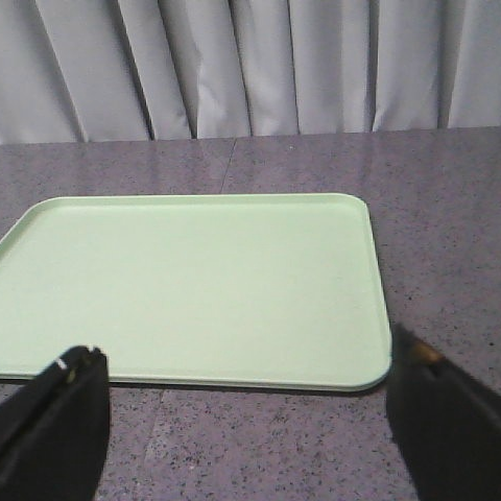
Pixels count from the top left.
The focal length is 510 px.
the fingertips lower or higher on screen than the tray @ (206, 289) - lower
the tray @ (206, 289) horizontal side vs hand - left
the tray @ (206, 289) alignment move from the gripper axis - 30 millimeters to the left, 131 millimeters down
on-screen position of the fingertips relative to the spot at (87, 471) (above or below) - above
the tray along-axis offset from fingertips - 311 millimeters
